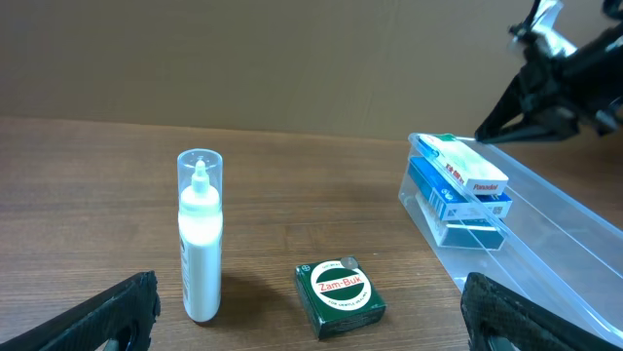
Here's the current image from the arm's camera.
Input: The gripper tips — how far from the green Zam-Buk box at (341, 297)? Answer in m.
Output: 0.194
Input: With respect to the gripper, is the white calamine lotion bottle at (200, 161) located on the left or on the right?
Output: left
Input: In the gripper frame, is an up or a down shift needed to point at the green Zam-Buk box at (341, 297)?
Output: down
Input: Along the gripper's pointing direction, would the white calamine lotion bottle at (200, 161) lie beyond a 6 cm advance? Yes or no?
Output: Yes
